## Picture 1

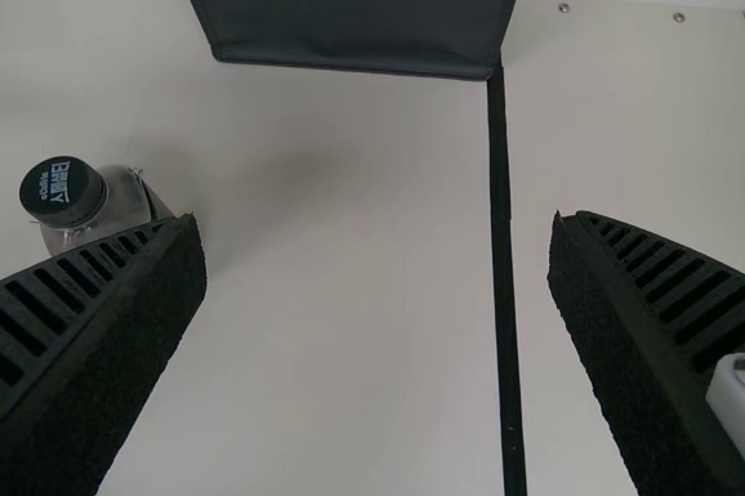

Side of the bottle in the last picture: left.
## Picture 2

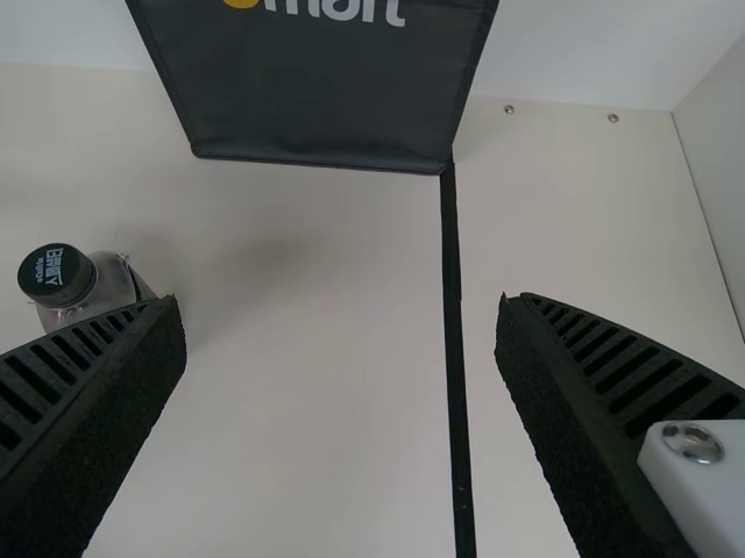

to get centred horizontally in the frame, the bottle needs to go right.
